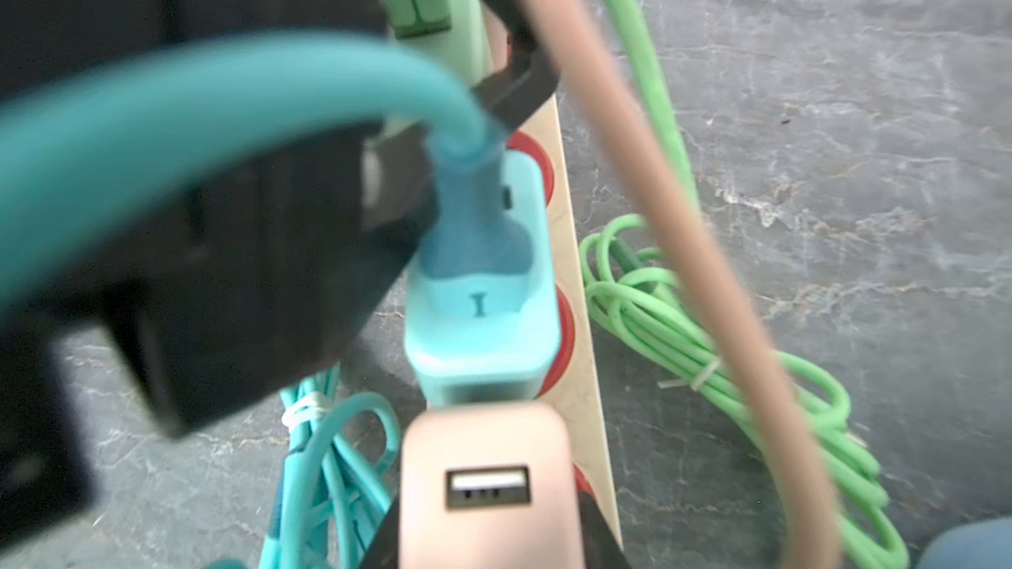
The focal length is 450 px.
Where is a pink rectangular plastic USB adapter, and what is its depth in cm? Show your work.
Location: (492, 534)
Edges: (400, 531), (580, 531)
Size in the image = 580 - 400 = 180 px
Physical size ≈ 2.6 cm
Depth = focal length * physical size / size in the image = 450 * 2.6 / 180 = 6.5 cm
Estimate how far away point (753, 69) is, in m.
0.181
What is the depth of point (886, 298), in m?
0.145
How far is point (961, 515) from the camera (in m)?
0.122
